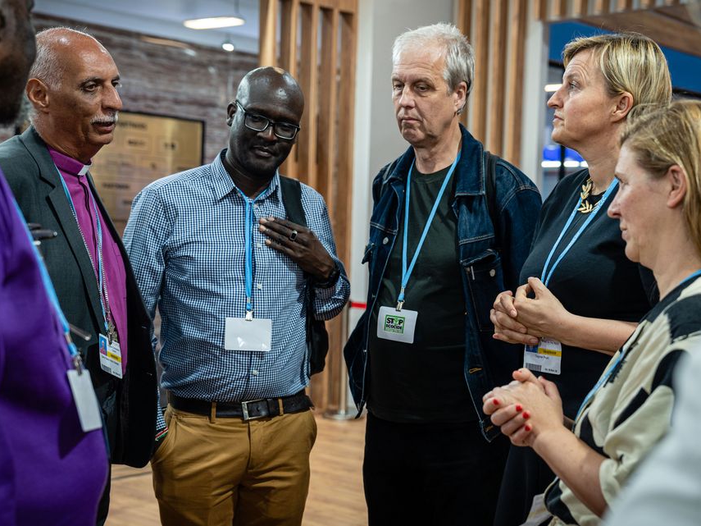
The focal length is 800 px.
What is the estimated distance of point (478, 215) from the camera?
2.61 m

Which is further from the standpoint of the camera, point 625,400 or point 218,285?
point 218,285

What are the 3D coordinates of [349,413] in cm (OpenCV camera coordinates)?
(-1, 124, 659)

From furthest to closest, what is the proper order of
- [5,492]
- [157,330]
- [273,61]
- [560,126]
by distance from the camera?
[157,330], [273,61], [560,126], [5,492]

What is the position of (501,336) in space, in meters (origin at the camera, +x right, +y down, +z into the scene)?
(0.44, 0.21, 2.30)

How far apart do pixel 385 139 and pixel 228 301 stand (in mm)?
3862

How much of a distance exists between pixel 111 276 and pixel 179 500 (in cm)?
81

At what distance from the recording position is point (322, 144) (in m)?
6.15

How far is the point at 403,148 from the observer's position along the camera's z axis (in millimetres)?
6362

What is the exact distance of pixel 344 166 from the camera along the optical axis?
6277 mm

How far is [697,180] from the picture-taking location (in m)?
1.41

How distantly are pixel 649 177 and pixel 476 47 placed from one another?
500 centimetres

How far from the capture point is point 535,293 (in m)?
2.17

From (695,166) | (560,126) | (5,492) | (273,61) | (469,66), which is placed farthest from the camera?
(273,61)

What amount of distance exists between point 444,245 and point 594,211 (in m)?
0.57

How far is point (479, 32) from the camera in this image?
6.22 m

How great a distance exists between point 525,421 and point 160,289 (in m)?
1.48

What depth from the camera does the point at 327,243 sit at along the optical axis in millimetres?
2990

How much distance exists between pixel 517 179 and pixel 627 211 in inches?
45.6

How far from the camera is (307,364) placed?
285cm

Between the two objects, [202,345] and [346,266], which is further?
[346,266]

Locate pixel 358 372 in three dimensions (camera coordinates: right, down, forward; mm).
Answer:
(29, 390, 2836)

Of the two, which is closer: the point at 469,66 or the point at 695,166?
the point at 695,166
